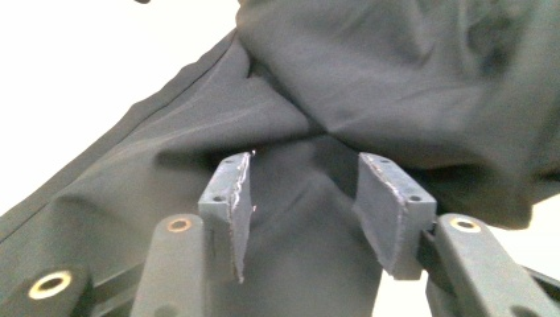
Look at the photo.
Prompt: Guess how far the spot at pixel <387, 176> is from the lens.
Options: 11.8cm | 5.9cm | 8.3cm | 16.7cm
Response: 8.3cm

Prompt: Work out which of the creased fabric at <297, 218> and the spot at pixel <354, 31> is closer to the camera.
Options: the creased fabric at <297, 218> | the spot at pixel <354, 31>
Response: the creased fabric at <297, 218>

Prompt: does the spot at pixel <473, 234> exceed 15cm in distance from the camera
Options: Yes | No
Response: No

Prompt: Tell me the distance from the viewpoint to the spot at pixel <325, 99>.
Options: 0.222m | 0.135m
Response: 0.135m

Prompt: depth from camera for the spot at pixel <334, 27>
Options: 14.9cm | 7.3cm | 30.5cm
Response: 14.9cm

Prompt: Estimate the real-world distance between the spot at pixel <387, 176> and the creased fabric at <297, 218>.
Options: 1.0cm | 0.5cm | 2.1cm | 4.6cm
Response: 4.6cm

